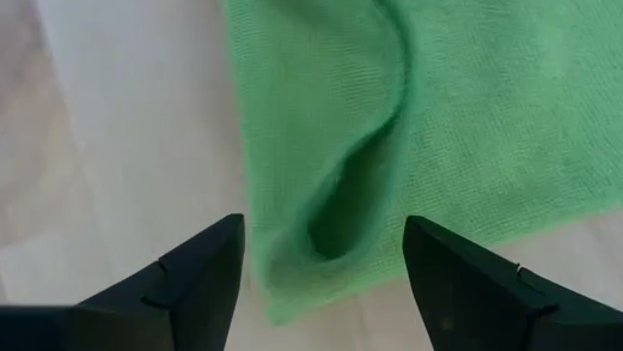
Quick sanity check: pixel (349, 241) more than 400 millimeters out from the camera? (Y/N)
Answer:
N.
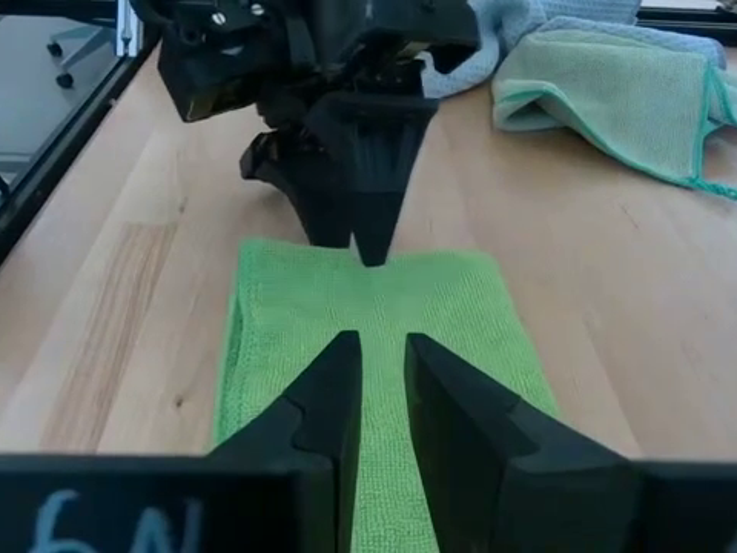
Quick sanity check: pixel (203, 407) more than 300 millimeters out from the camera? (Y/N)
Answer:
N.
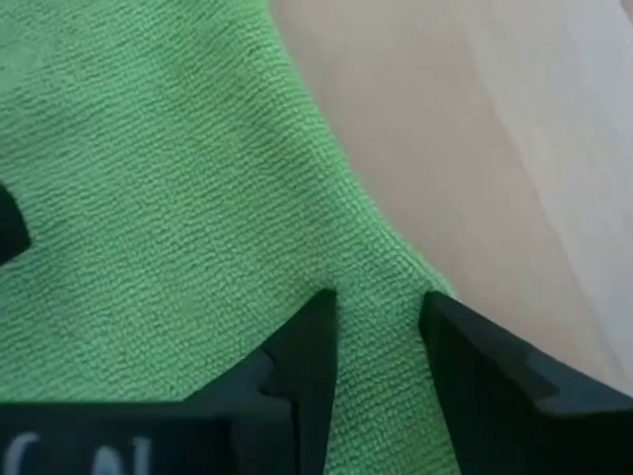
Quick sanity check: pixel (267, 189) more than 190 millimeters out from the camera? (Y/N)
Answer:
N.
